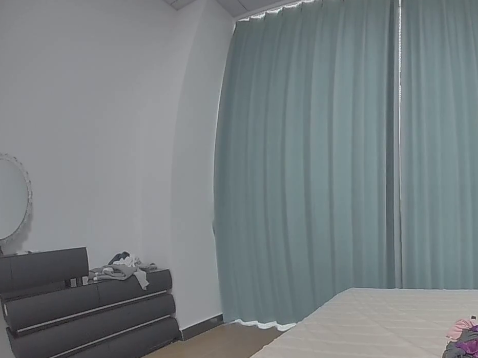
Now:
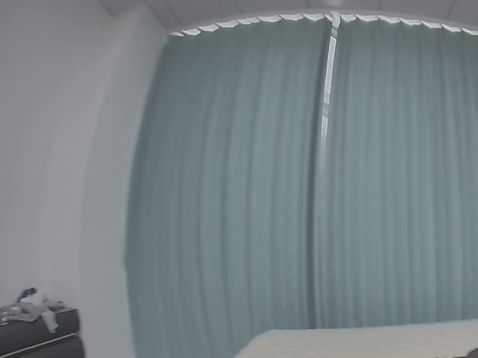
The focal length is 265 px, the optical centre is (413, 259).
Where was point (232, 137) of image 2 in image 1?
[311, 111]
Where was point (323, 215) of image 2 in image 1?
[402, 180]
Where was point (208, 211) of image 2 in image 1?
[292, 181]
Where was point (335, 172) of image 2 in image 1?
[413, 139]
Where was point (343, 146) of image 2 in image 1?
[419, 113]
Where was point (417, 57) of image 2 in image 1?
out of view
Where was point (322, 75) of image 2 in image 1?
[393, 46]
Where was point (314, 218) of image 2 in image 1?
[394, 184]
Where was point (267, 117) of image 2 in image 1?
[343, 90]
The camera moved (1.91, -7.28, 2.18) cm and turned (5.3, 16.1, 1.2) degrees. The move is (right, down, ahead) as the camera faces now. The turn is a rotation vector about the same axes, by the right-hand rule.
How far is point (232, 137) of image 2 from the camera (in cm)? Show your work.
In image 1: (311, 111)
Lens distortion: too large to triangulate
Depth by eye ≈ 156.9 cm
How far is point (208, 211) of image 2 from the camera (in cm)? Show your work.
In image 1: (292, 181)
Lens distortion: too large to triangulate
Depth by eye ≈ 154.6 cm
